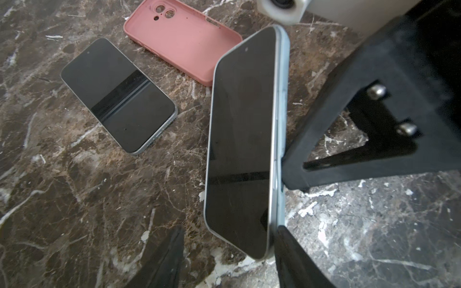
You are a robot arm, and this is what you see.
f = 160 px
[INFO] fingertip distance (the phone case at 186,38): 21.7 cm
